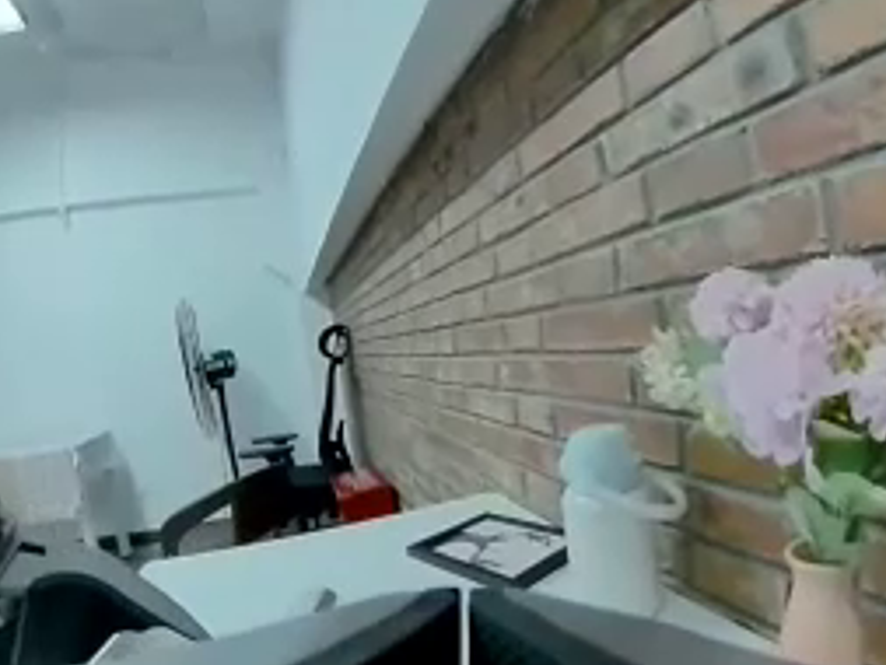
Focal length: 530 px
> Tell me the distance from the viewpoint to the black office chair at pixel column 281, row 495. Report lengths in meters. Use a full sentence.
Relative to the camera, the black office chair at pixel column 281, row 495 sits at a depth of 1.967 m.
